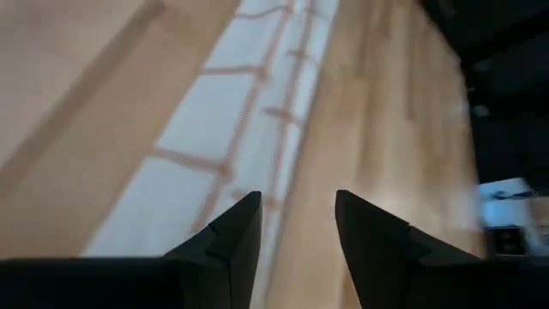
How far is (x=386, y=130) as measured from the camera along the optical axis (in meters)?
0.344

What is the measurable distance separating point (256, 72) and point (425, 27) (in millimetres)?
513

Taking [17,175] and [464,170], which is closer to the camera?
[17,175]

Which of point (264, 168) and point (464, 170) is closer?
point (264, 168)

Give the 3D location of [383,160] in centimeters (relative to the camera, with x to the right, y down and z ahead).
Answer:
(12.4, 0.3, 32.1)

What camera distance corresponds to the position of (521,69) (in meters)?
0.658

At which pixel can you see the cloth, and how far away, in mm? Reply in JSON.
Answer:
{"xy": [232, 129], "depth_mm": 187}

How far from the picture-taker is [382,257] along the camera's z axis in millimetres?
71

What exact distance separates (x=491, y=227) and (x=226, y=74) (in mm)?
497

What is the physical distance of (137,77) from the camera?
165 mm

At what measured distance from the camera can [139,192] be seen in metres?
0.145

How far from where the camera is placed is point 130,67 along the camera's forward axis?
16.4cm

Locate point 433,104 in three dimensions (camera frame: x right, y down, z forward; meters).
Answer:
(0.268, -0.092, 0.473)

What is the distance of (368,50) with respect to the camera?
373 mm

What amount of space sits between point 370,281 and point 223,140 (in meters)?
0.128

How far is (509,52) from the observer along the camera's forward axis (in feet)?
1.932

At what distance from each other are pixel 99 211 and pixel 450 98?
0.607 meters

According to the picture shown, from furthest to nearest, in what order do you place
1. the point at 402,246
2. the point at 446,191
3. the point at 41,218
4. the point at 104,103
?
1. the point at 446,191
2. the point at 104,103
3. the point at 41,218
4. the point at 402,246
